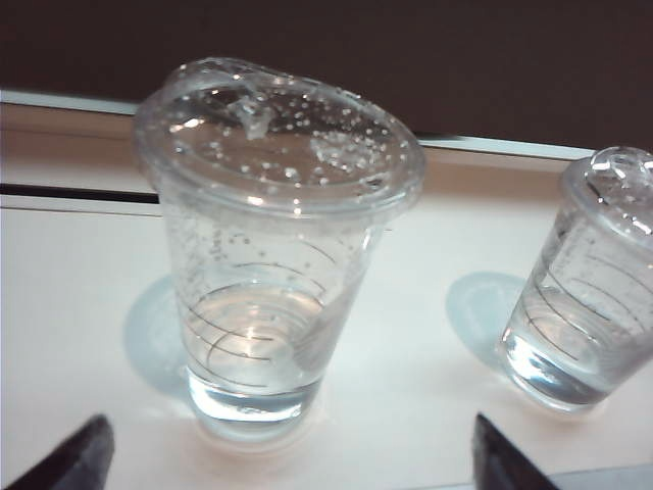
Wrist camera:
Before grasping the cup seen at (x=579, y=331), should you move the gripper right?
=> Yes.
In this wrist-cam shot, is the lid seen at (x=610, y=183) on the left or the right side of the fingers?
=> Right.
Along the gripper's pointing direction, would the lid seen at (x=610, y=183) lie beyond a 0.31 m advance?
=> No.
What's the approach-axis offset to the cup seen at (x=579, y=331) from the fingertips?
=> 0.124 m.
